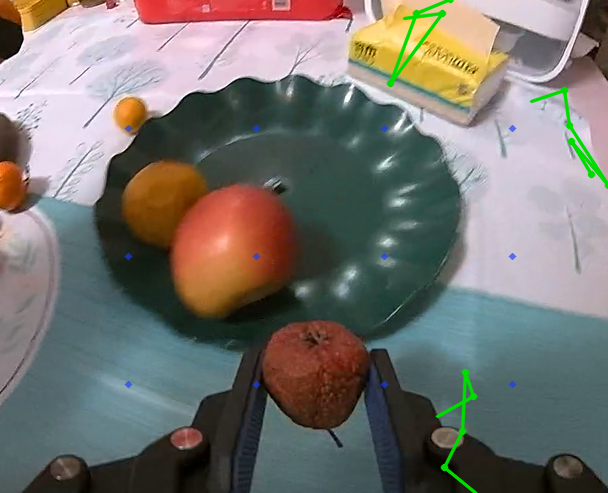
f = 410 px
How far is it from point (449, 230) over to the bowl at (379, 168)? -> 0.081 meters
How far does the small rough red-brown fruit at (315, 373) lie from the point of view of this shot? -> 0.101 meters
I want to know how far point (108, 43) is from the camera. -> 0.459 meters
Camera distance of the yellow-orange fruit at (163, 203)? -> 0.216 meters
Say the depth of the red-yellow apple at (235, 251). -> 0.183 meters
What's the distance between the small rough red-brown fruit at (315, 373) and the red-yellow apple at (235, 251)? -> 0.093 meters
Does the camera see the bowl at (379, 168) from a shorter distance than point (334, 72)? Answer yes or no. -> yes
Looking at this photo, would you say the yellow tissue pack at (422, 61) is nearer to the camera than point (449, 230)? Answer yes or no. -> no
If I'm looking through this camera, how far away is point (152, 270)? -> 0.230 meters
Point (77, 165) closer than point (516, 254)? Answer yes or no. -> no
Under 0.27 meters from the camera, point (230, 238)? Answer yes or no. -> yes
